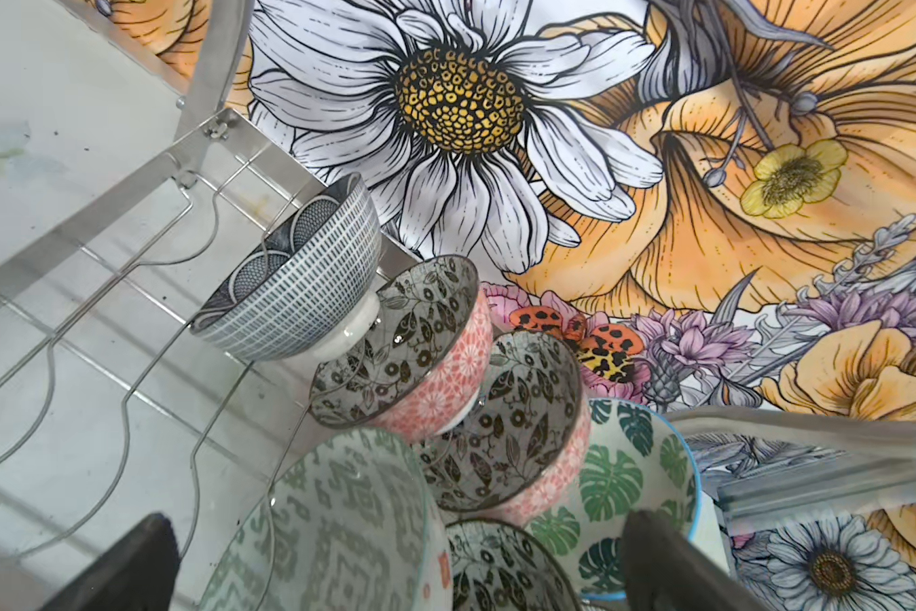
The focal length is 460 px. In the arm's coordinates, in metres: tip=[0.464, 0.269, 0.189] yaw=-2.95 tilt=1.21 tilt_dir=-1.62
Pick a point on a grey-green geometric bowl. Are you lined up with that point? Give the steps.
Grey-green geometric bowl: pixel (324, 559)
Where the gripper would land if it went straight down: (207, 605)
Gap right in the image ≈ 0.049 m
Gap up in the image ≈ 0.018 m
Image right, in the arm's axes = (cos(yaw), sin(yaw)) = (cos(-2.95), sin(-2.95)) = (-0.982, -0.190)
Image up, in the arm's axes = (-sin(yaw), cos(yaw)) = (0.190, -0.982)
Move = gap right * image right + gap up * image up = 0.049 * (-0.982, -0.190) + 0.018 * (0.190, -0.982) = (-0.045, -0.027) m
Target = tip + move = (0.464, 0.269) + (-0.045, -0.027) = (0.419, 0.242) m
Length of the move = sqrt((-0.045)^2 + (-0.027)^2) = 0.052 m
Lined up (within 0.02 m)? 0.052 >= 0.02, so no
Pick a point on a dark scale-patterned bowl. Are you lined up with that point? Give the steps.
Dark scale-patterned bowl: pixel (290, 283)
Where the gripper would land if it went straight down: (207, 605)
Gap right in the image ≈ -0.012 m, ignoring height (the point only appears right of the landing spot because of the viewpoint)
Gap up in the image ≈ 0.098 m
Image right, in the arm's axes = (cos(yaw), sin(yaw)) = (cos(-2.95), sin(-2.95)) = (-0.982, -0.190)
Image up, in the arm's axes = (-sin(yaw), cos(yaw)) = (0.190, -0.982)
Move = gap right * image right + gap up * image up = -0.012 * (-0.982, -0.190) + 0.098 * (0.190, -0.982) = (0.030, -0.094) m
Target = tip + move = (0.464, 0.269) + (0.030, -0.094) = (0.494, 0.175) m
Length of the move = sqrt(0.030^2 + (-0.094)^2) = 0.099 m
Lined up (within 0.02 m)? 0.099 >= 0.02, so no
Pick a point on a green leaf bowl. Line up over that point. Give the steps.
Green leaf bowl: pixel (625, 467)
Where the gripper would land if it went straight down: (207, 605)
Gap right in the image ≈ 0.249 m
Gap up in the image ≈ 0.078 m
Image right, in the arm's axes = (cos(yaw), sin(yaw)) = (cos(-2.95), sin(-2.95)) = (-0.982, -0.190)
Image up, in the arm's axes = (-sin(yaw), cos(yaw)) = (0.190, -0.982)
Move = gap right * image right + gap up * image up = 0.249 * (-0.982, -0.190) + 0.078 * (0.190, -0.982) = (-0.230, -0.124) m
Target = tip + move = (0.464, 0.269) + (-0.230, -0.124) = (0.234, 0.145) m
Length of the move = sqrt((-0.230)^2 + (-0.124)^2) = 0.261 m
Lined up before the move (within 0.02 m)? 0.261 >= 0.02, so no
